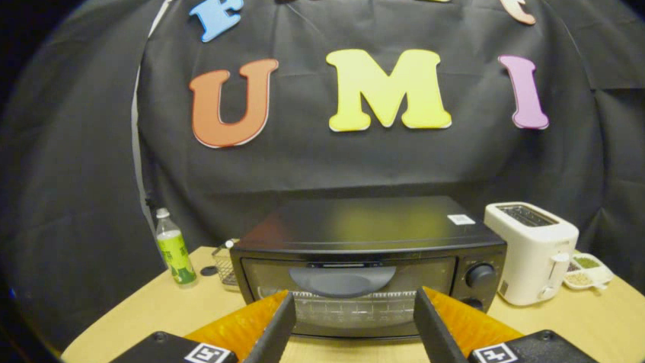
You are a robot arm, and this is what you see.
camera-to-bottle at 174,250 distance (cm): 42
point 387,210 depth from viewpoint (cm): 36
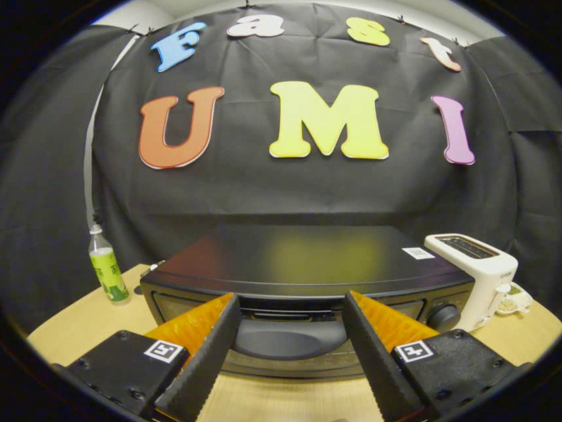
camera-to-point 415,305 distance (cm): 13
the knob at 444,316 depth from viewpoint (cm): 12
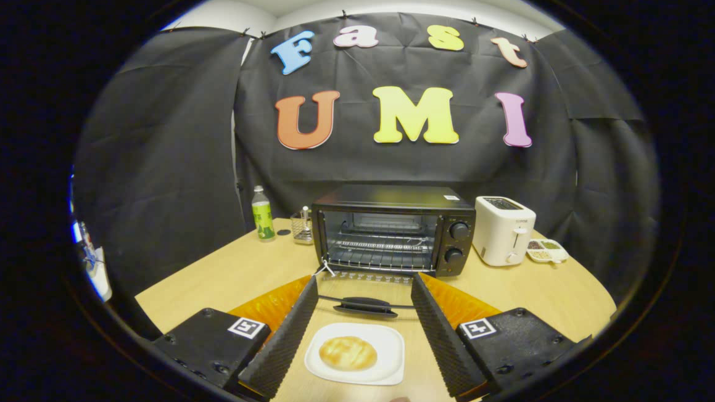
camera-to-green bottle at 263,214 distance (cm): 56
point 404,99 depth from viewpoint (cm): 69
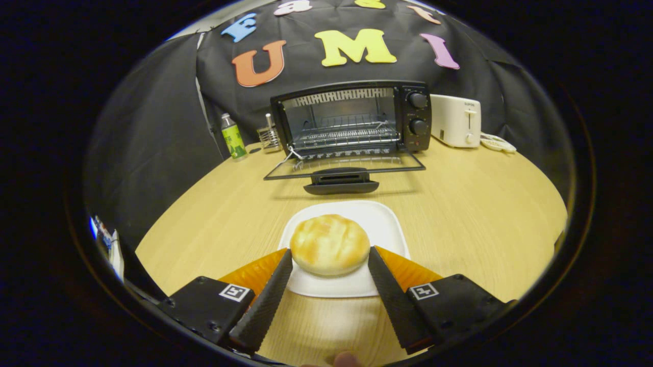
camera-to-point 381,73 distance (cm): 51
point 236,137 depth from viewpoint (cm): 46
